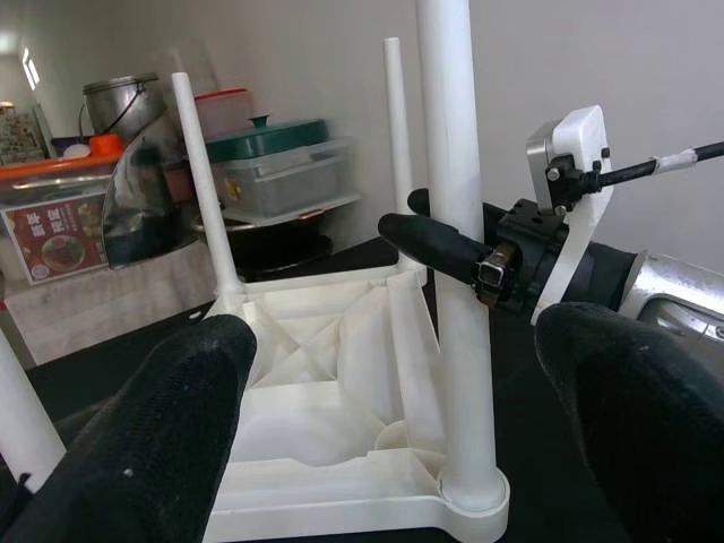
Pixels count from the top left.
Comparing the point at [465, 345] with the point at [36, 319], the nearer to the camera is the point at [465, 345].
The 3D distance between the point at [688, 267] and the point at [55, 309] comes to 119.8 centimetres.
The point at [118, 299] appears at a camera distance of 110.5 centimetres.
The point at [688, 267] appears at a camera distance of 23.4 centimetres.
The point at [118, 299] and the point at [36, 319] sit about 16.8 centimetres from each other.
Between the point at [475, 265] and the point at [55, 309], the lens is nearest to the point at [475, 265].
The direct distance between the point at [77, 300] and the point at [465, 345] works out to 106.8 centimetres.
